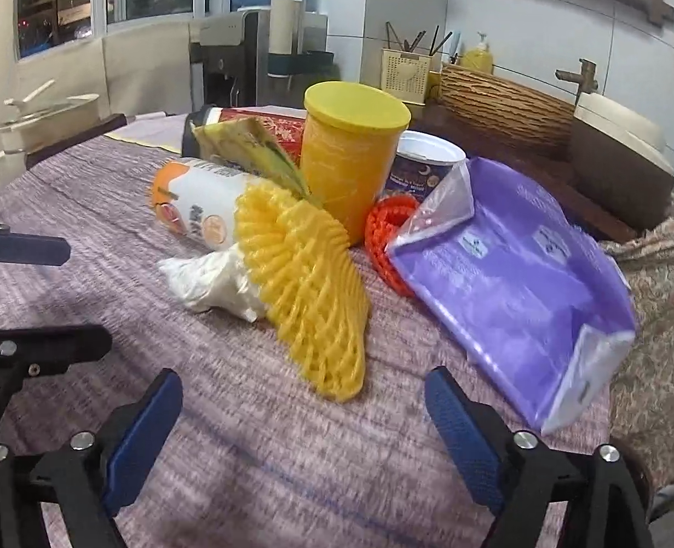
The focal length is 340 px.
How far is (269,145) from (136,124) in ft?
1.702

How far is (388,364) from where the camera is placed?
186 millimetres

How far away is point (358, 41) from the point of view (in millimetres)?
795

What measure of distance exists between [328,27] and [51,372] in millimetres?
1103

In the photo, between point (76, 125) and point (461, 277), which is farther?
point (76, 125)

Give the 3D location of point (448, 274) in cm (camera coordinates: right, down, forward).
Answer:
(6.9, 0.0, 20.1)

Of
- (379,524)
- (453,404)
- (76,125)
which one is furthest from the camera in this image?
(76,125)

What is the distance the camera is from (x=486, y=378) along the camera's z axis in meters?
0.184

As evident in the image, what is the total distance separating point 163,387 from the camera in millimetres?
92

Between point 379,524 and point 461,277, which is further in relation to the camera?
point 461,277

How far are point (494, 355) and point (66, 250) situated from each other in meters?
0.265

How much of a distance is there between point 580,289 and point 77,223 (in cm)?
41.8

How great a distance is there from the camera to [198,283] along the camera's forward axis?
169 mm

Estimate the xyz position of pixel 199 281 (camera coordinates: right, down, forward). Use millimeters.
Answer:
(-73, 4, 170)

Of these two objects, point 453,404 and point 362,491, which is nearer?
point 453,404

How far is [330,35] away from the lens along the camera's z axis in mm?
854

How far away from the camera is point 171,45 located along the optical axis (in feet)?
2.779

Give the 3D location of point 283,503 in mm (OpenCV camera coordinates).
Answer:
(-21, 100, 121)

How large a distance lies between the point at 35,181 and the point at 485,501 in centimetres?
58.6

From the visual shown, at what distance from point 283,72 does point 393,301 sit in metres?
0.807

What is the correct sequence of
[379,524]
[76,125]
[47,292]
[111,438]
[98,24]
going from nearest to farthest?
[111,438]
[379,524]
[47,292]
[76,125]
[98,24]

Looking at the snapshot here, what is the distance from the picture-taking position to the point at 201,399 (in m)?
0.155

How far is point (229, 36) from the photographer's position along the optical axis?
749mm
